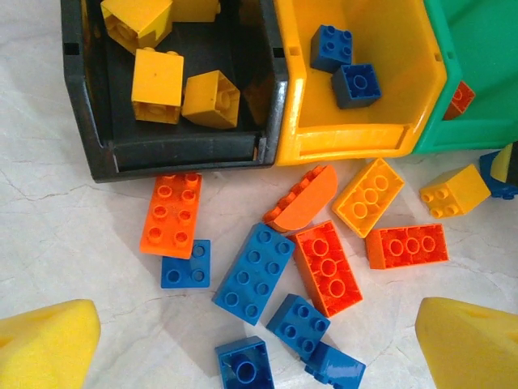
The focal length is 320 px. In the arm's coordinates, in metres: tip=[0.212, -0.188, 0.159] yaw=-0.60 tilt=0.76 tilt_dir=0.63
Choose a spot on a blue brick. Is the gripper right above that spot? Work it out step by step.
Blue brick: at (244, 293)
Spot straight below the gripper: (196, 293)
Gap right in the image ≈ 0.029 m
Gap up in the image ≈ 0.000 m
Image right, in the arm's axes = (cos(yaw), sin(yaw)) = (cos(-0.60), sin(-0.60)) = (0.825, -0.565)
Image up, in the arm's axes = (-sin(yaw), cos(yaw)) = (0.565, 0.825)
Move = gap right · image right + gap up · image up = 0.029 · (0.825, -0.565) + 0.000 · (0.565, 0.825) = (0.024, -0.016) m
Target = tip + move = (0.212, -0.188) + (0.024, -0.016) = (0.236, -0.204) m
Length of the move = √(0.024² + (-0.016)²) = 0.029 m
Lined up (within 0.02 m)? 0.029 ≥ 0.02, so no
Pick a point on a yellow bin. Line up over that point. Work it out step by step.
Yellow bin: at (392, 32)
Spot straight below the gripper: (196, 293)
Gap right in the image ≈ 0.140 m
Gap up in the image ≈ 0.199 m
Image right, in the arm's axes = (cos(yaw), sin(yaw)) = (cos(-0.60), sin(-0.60)) = (0.825, -0.565)
Image up, in the arm's axes = (-sin(yaw), cos(yaw)) = (0.565, 0.825)
Move = gap right · image right + gap up · image up = 0.140 · (0.825, -0.565) + 0.199 · (0.565, 0.825) = (0.228, 0.085) m
Target = tip + move = (0.212, -0.188) + (0.228, 0.085) = (0.440, -0.103) m
Length of the move = √(0.228² + 0.085²) = 0.243 m
Lined up before the move (within 0.02 m)? 0.243 ≥ 0.02, so no
